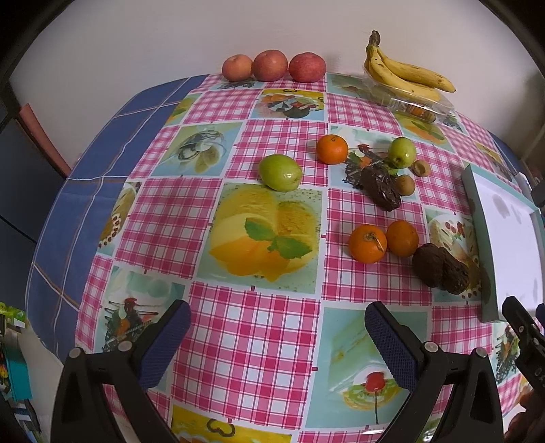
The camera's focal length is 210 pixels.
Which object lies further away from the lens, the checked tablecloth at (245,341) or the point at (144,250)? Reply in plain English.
The point at (144,250).
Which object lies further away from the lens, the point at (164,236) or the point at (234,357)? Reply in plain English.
The point at (164,236).
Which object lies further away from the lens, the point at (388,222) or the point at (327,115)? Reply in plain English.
The point at (327,115).
